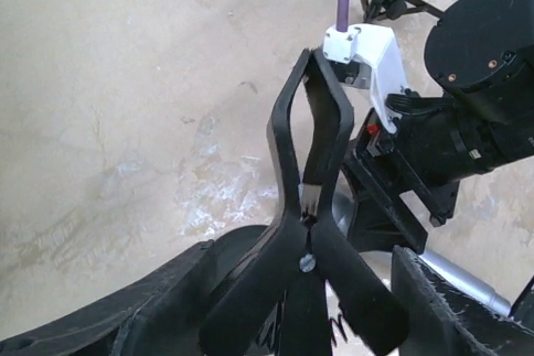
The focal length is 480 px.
TCP to the small tripod along tool axis: 0.361m.
distance, fingertips to the black Y-shaped plastic clip: 0.027m.
the small tripod horizontal side vs hand: Right.
